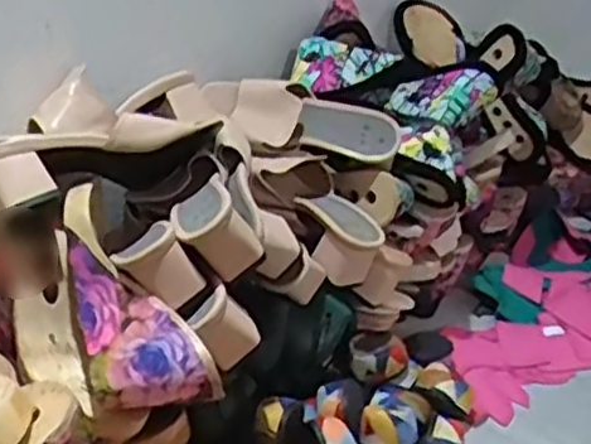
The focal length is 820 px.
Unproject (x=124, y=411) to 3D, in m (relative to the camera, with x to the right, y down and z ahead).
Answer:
(-0.135, 0.149, 0.637)

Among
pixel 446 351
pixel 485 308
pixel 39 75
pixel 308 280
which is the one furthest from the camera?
pixel 485 308

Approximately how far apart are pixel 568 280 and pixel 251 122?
0.486 metres

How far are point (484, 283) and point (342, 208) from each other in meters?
0.326

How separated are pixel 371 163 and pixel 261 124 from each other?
0.129m

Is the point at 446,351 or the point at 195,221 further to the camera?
the point at 446,351

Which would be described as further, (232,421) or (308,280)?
(308,280)

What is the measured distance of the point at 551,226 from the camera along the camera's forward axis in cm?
113.1

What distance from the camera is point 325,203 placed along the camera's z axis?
823 millimetres

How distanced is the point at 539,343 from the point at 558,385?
0.226ft

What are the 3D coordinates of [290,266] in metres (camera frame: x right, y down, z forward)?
(-0.005, 0.042, 0.761)

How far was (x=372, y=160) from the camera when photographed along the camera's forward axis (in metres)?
0.822

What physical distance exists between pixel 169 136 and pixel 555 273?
2.017 feet

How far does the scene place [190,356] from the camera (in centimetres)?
61.7

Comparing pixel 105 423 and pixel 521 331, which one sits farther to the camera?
pixel 521 331

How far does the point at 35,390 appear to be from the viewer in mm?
602

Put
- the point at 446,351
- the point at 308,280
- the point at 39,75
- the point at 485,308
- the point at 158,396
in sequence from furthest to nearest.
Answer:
the point at 485,308
the point at 446,351
the point at 308,280
the point at 39,75
the point at 158,396

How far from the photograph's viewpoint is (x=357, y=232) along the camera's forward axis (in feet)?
2.605

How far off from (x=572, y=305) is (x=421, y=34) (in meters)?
0.386

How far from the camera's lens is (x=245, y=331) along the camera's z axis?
0.672m

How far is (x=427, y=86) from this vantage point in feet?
3.111

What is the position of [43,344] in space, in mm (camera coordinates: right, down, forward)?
(-211, 103, 678)

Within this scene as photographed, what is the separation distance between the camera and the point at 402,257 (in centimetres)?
85.8
